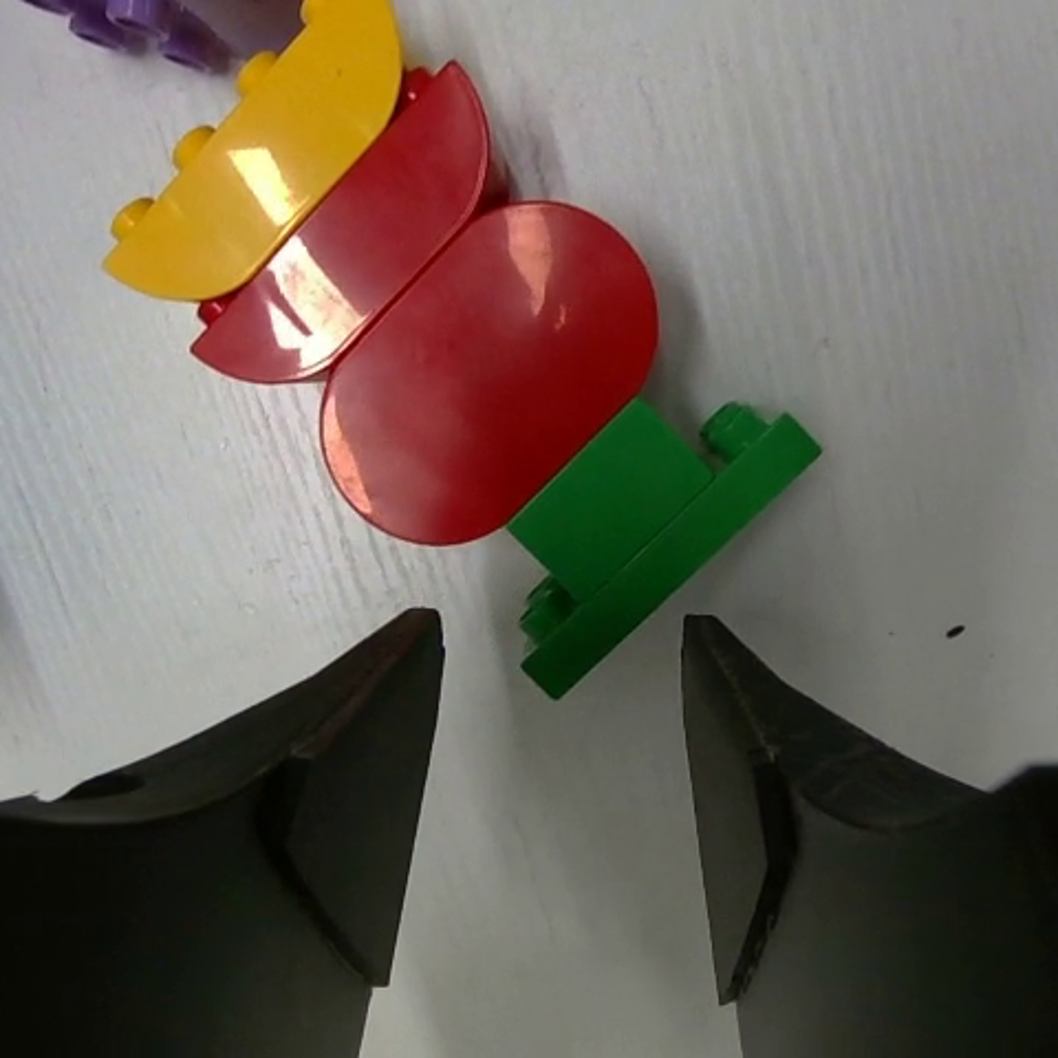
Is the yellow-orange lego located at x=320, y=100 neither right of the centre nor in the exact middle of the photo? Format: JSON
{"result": "yes"}
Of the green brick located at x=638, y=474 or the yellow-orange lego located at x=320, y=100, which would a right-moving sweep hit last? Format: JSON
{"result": "the green brick"}
